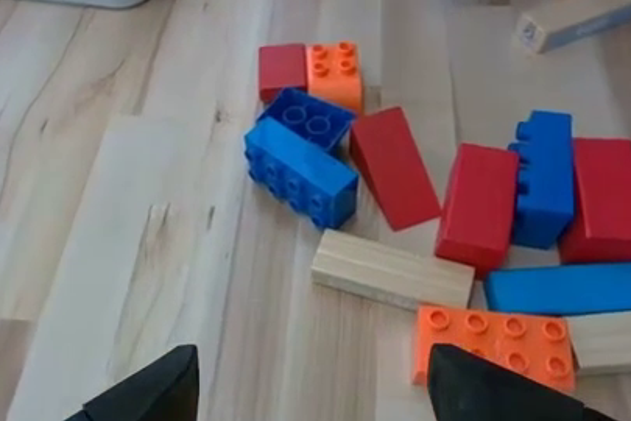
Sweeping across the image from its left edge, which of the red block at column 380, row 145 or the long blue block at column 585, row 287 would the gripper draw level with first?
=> the red block
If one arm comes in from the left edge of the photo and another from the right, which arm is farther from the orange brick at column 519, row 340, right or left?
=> left
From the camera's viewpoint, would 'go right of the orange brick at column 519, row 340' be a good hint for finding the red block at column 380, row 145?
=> no
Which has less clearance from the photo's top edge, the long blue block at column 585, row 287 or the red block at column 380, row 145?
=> the red block
